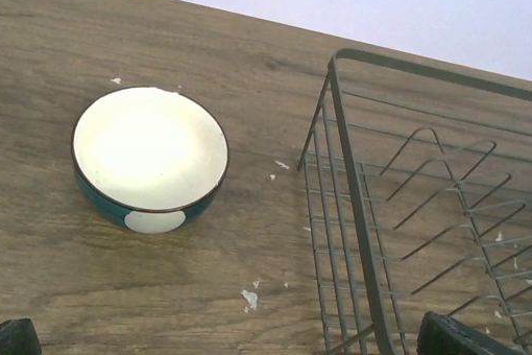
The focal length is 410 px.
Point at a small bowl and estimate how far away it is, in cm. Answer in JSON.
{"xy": [148, 147], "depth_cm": 34.3}
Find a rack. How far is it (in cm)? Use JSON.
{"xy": [469, 191], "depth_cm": 43.6}
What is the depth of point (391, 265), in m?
0.359
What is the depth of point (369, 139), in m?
0.445
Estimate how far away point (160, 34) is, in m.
0.461
